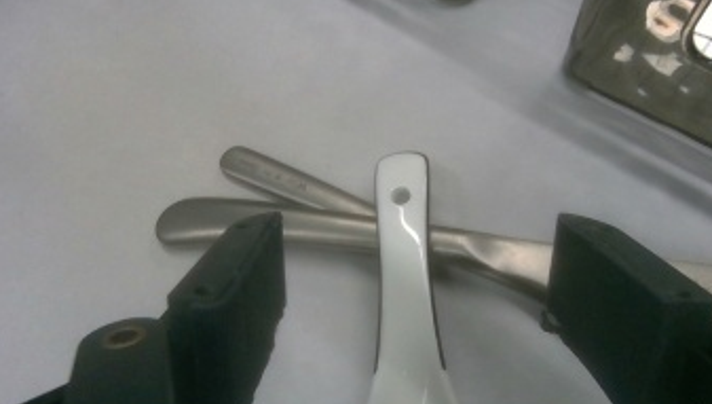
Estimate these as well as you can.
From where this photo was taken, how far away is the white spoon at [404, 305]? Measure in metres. It's roughly 0.124 metres from the lens.
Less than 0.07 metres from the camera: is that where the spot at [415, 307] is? no
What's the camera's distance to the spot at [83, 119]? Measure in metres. I'd estimate 0.198 metres.
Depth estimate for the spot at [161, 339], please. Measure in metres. Maybe 0.064 metres.
